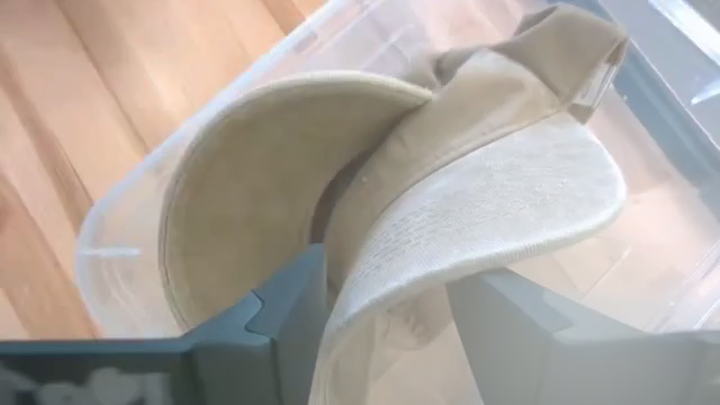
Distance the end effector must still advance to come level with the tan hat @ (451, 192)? Estimated 0.7 cm.
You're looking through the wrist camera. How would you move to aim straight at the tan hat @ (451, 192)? 1.7 cm right and 2.0 cm up, then it's aligned.
